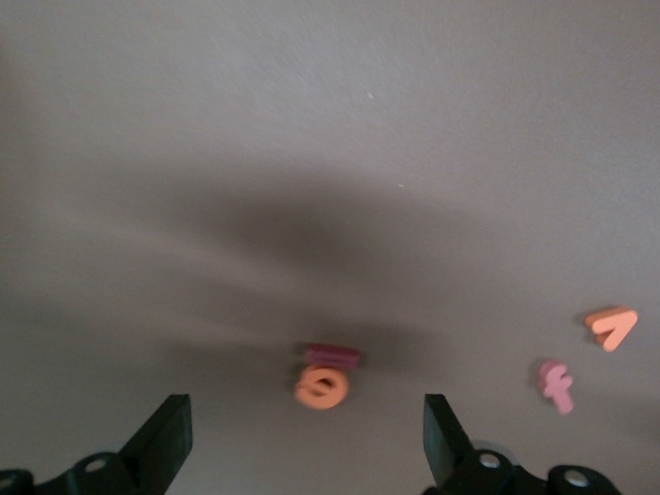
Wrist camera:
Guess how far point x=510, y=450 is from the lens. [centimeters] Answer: That's 24.6 cm.
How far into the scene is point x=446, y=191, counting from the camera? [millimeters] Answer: Close to 200 mm.
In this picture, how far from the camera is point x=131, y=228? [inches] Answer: Looks like 7.7 in.
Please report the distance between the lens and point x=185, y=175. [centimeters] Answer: Approximately 19.0 cm.
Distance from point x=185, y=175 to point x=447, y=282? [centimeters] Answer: Roughly 14.3 cm.
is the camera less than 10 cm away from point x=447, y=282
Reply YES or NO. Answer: NO
